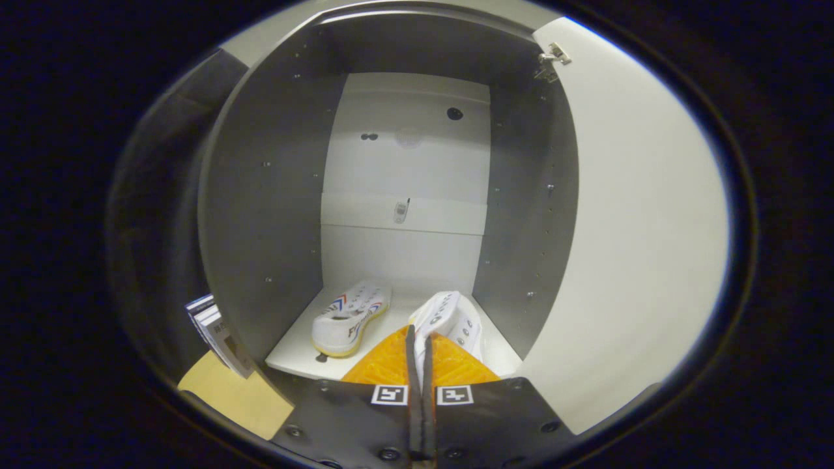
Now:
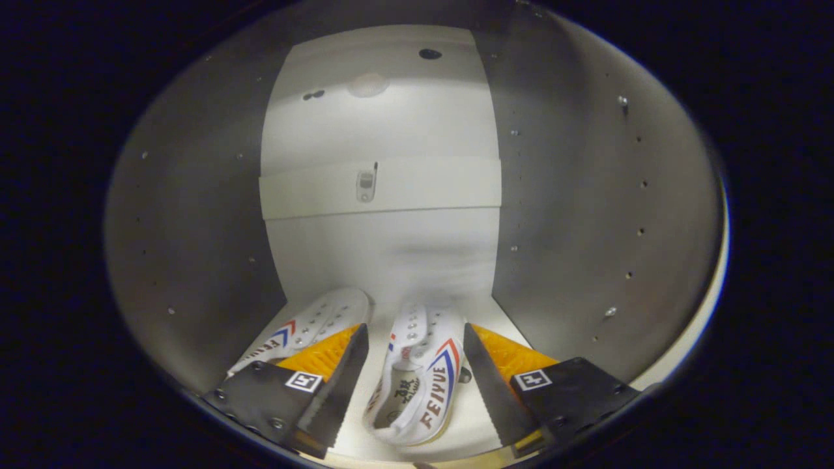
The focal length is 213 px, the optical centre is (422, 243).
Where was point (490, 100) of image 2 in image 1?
[488, 159]
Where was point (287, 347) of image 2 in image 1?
[343, 310]
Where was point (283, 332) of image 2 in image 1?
[339, 301]
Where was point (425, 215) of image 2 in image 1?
[435, 236]
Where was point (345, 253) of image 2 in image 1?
[378, 255]
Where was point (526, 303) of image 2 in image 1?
[492, 295]
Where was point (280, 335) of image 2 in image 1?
[337, 303]
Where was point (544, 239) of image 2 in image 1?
[504, 256]
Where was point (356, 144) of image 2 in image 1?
[397, 184]
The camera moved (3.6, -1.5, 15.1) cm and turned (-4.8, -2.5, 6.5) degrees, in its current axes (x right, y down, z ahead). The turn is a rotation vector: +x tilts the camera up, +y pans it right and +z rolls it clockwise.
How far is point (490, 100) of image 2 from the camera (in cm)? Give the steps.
Match in image 1: (488, 159)
Lens distortion: too large to triangulate
Estimated depth ≈ 23.0 cm
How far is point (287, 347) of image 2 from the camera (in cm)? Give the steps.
Match in image 1: (343, 310)
Lens distortion: too large to triangulate
Estimated depth ≈ 14.5 cm
